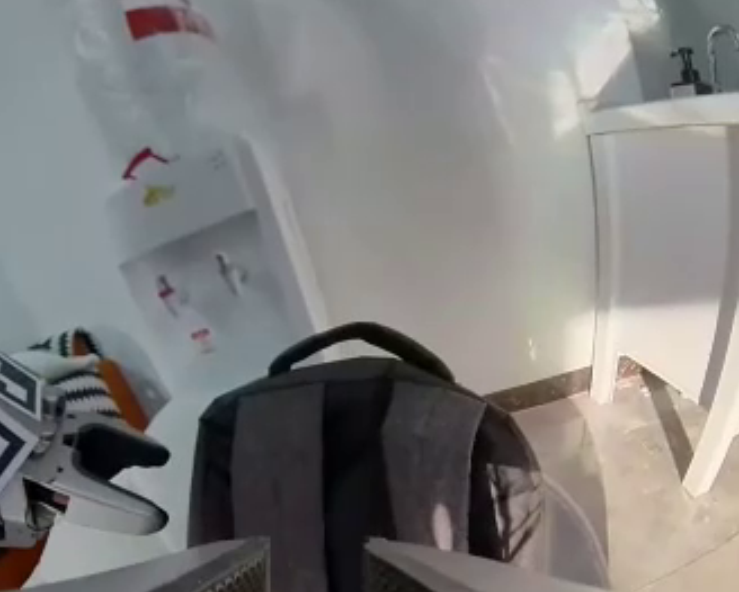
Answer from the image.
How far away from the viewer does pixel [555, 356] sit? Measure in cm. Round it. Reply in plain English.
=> Pixel [555, 356] is at a depth of 95 cm.
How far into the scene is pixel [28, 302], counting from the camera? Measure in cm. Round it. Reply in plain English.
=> Pixel [28, 302] lies at roughly 71 cm from the camera.
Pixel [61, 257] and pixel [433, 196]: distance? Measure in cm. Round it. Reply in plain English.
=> Between pixel [61, 257] and pixel [433, 196], the distance is 96 cm.
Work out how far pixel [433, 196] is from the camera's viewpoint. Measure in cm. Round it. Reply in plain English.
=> Pixel [433, 196] lies at roughly 80 cm from the camera.
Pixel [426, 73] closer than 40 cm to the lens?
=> Nope.
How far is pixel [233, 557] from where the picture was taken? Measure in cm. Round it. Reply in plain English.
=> The distance from the camera to pixel [233, 557] comes out to 7 cm.
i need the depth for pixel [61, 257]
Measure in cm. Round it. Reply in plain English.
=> Looking through the camera, pixel [61, 257] is about 70 cm away.
